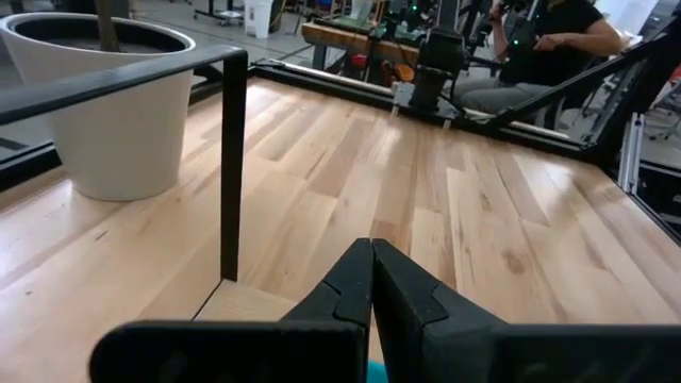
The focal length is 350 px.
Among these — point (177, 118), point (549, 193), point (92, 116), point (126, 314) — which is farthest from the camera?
point (549, 193)

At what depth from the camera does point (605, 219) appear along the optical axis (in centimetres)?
49.3

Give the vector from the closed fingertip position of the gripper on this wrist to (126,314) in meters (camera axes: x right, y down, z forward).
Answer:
(-0.157, 0.063, 0.122)

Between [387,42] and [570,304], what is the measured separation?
5.429 feet

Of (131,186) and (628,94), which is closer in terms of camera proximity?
(131,186)

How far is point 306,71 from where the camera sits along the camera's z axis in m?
0.80

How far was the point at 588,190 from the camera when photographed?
56.8 cm

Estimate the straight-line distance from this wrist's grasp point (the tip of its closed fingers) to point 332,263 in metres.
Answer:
0.21

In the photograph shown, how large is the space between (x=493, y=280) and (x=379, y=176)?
19.9 cm

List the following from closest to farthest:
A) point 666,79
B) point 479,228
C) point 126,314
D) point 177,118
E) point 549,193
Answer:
point 126,314
point 177,118
point 479,228
point 549,193
point 666,79

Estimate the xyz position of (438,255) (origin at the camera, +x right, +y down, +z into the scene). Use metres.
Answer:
(0.099, 0.063, 0.352)

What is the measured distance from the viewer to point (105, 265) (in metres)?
0.26

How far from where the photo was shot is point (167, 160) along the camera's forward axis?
0.33 metres

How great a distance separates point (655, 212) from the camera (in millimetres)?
545

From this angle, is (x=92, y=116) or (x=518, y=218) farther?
(x=518, y=218)

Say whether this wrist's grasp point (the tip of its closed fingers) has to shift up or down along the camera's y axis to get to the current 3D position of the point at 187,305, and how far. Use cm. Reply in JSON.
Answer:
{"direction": "down", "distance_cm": 6.1}

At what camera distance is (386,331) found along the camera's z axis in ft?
0.27

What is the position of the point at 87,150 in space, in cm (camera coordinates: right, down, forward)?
(-21.5, -3.7, 28.7)

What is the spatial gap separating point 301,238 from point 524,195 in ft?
1.18

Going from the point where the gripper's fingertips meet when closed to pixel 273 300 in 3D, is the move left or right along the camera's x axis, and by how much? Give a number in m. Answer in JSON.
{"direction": "left", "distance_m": 0.063}

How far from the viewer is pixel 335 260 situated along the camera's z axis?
0.32 m

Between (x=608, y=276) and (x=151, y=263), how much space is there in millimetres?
460

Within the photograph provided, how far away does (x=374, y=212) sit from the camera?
1.295 ft

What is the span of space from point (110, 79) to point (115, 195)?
25.8 cm

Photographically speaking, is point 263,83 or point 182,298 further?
point 263,83

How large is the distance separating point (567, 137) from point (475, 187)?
1.264 ft

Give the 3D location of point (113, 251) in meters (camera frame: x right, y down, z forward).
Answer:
(-0.184, 0.046, 0.275)
